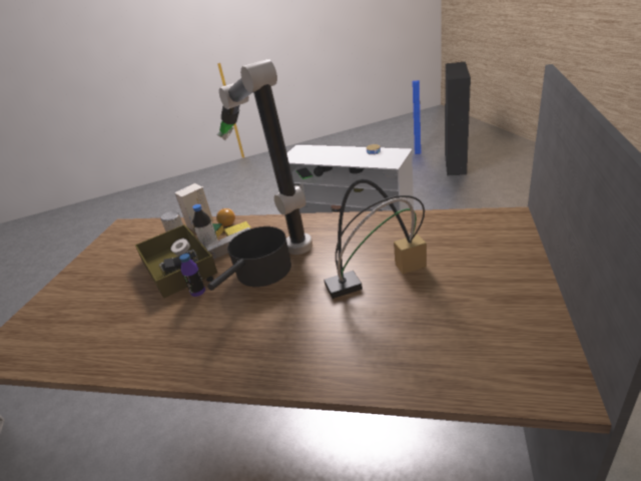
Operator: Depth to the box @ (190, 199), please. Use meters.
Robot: 1.78 m
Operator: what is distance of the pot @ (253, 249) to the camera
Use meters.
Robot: 1.59 m
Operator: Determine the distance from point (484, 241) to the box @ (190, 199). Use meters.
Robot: 1.13 m
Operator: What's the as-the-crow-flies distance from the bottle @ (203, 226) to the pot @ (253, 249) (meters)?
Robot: 0.21 m
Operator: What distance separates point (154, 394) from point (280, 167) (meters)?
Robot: 0.76 m
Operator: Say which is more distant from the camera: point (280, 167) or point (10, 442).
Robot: Point (10, 442)
